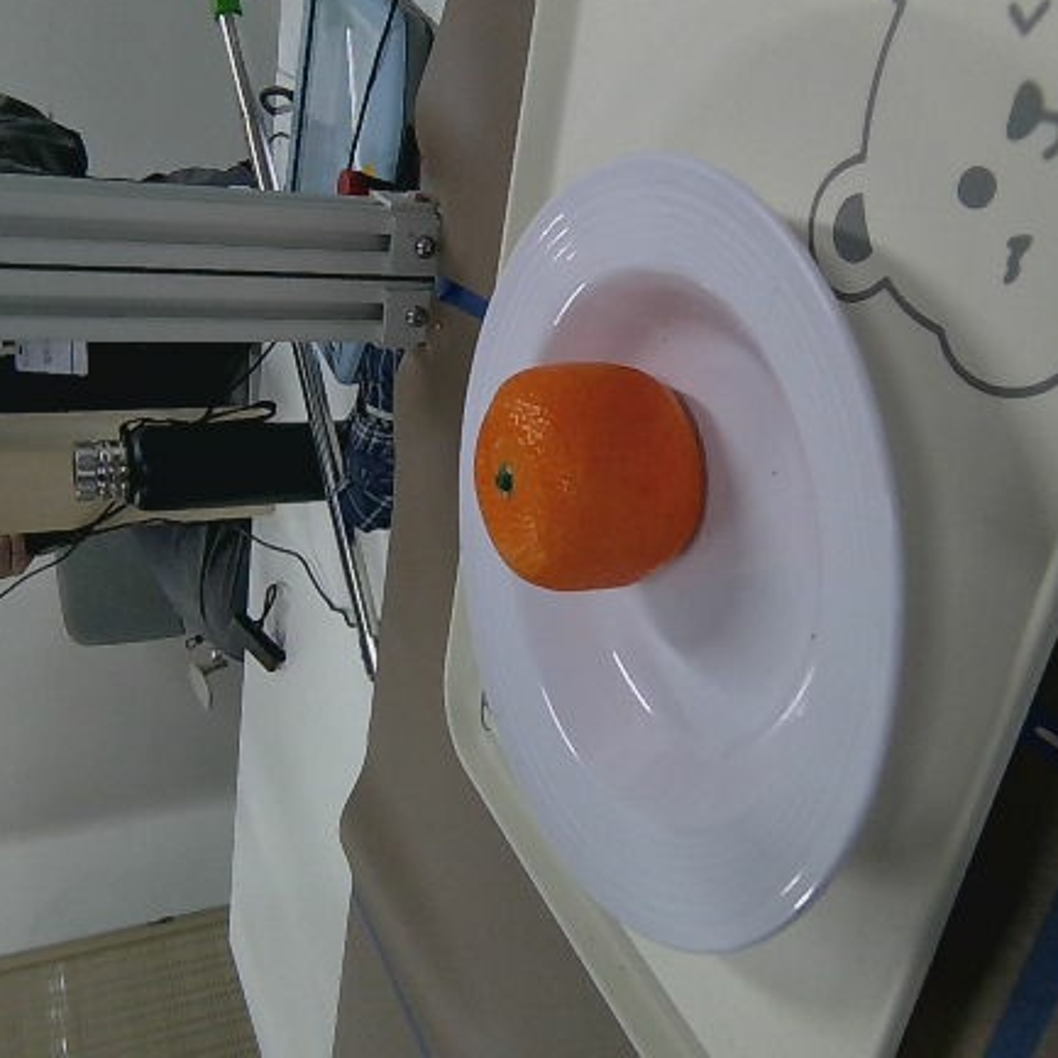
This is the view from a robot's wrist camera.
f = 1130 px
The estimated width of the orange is 6.9 cm.
